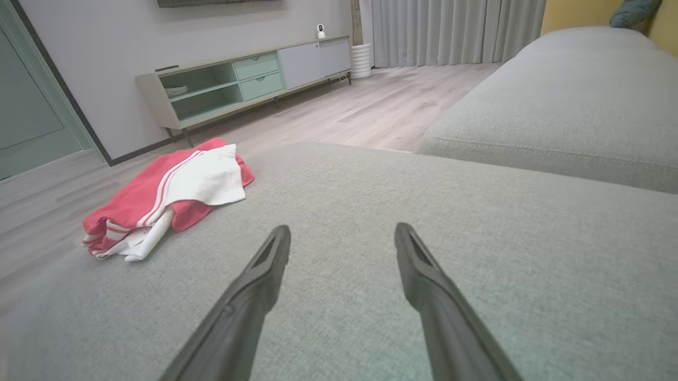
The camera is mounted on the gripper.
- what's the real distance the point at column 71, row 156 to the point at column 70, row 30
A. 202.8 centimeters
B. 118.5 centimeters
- B
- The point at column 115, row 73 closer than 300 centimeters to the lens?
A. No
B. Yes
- B
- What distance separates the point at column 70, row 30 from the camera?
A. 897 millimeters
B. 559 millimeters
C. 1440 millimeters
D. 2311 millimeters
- C
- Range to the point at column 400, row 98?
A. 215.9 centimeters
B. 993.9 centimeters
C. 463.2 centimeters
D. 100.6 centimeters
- A
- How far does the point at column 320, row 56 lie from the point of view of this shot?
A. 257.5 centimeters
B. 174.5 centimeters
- A
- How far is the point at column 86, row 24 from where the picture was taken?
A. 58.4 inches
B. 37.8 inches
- A
